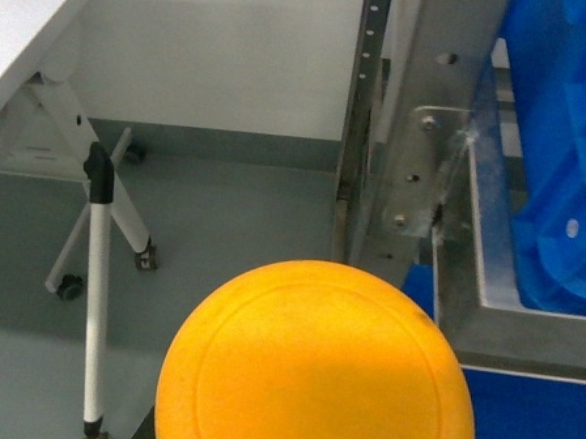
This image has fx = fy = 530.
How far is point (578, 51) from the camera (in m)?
0.274
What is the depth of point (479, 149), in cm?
35.2
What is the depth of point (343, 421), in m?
0.063
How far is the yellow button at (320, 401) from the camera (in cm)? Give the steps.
Physical size ≈ 4.0 cm
Endpoints: (156, 401), (470, 401)
Size in the image = 470 - 156 = 314 px
Depth = focal length · physical size / size in the image = 530 · 4.0 / 314 = 6.8 cm
